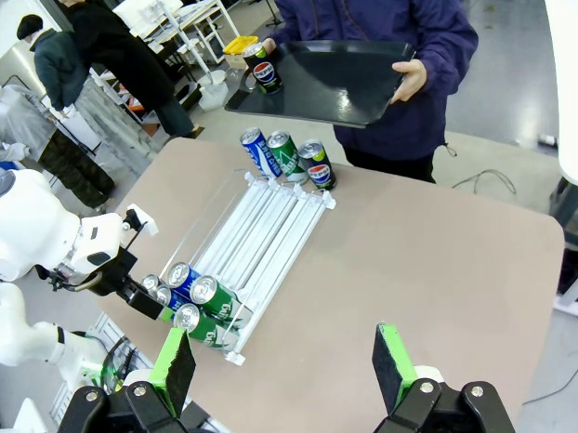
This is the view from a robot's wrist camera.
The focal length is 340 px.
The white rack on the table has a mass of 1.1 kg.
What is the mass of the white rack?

1.1 kg

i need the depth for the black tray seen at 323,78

about 61.1 cm

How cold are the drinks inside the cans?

Can't tell from the photo

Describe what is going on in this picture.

A person in a dark purple-blue jacket holds a black tray with a can on it beside a table where a white rack holds drink cans, with robot arms and grippers in view.

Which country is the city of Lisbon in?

Portugal

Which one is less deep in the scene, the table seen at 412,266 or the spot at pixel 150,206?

the table seen at 412,266

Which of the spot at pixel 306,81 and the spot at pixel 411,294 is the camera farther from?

the spot at pixel 306,81

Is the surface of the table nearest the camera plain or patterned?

Plain

